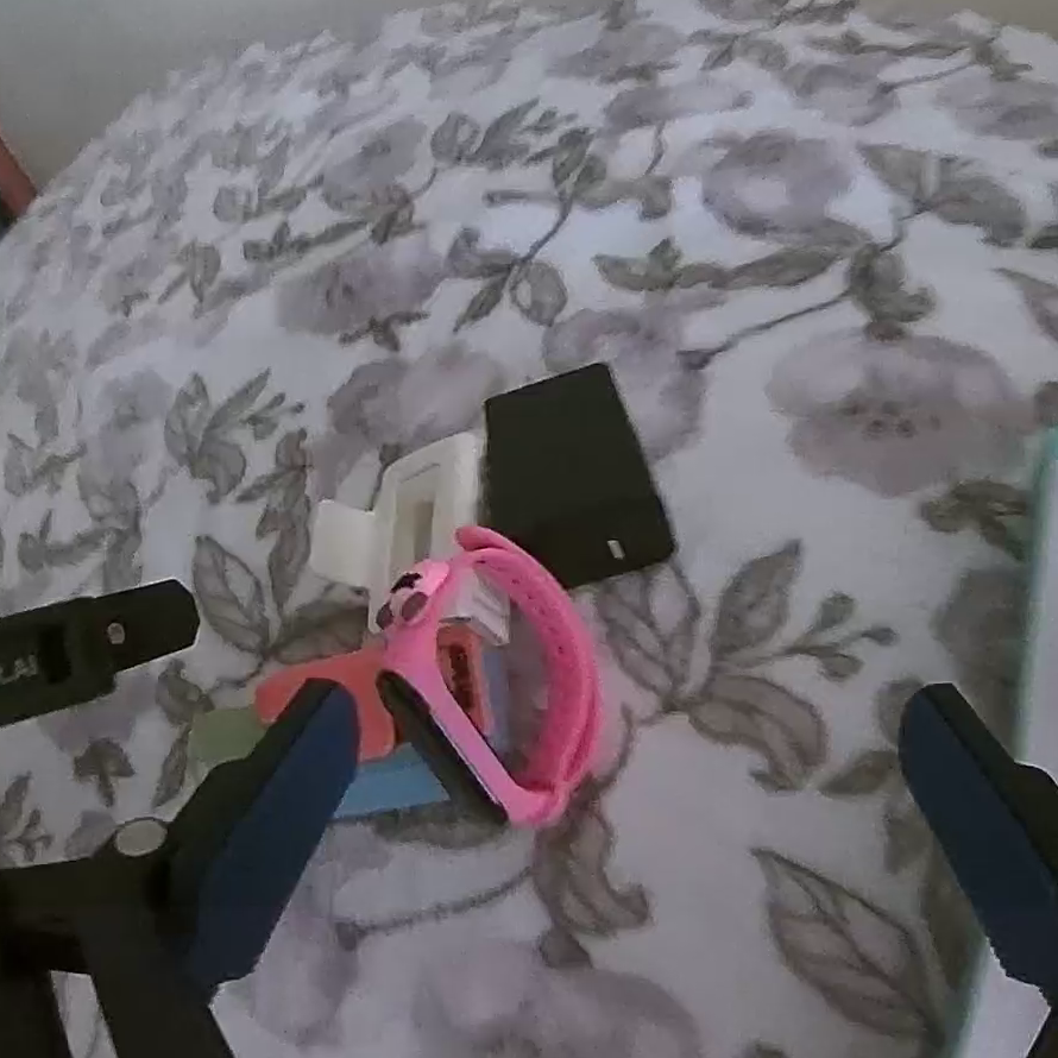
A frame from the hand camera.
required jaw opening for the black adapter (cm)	4.5
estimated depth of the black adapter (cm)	18.1
